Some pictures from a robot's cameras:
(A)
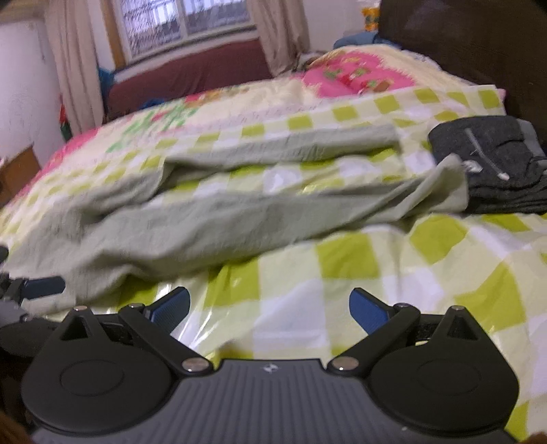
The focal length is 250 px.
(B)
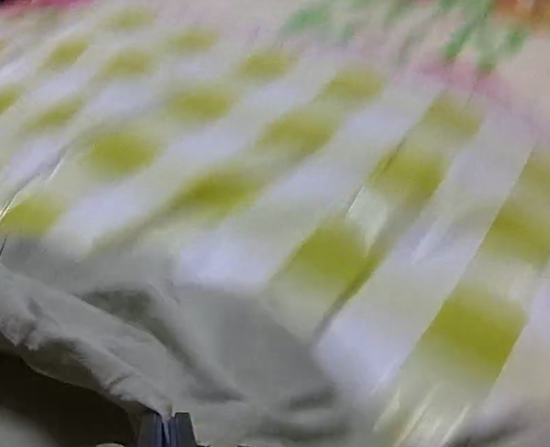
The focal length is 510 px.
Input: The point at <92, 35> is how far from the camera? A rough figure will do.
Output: 0.6 m
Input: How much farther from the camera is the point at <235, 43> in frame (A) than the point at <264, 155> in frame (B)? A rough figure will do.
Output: 1.3 m
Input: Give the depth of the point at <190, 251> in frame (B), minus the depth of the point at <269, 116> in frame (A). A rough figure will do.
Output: -0.3 m
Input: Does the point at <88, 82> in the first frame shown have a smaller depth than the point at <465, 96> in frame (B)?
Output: No
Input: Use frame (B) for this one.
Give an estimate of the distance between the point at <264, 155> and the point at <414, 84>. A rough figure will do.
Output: 0.2 m
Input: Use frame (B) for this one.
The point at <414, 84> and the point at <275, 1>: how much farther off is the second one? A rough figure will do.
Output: 0.2 m
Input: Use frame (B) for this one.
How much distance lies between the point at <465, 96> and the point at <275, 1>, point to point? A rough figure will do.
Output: 0.4 m
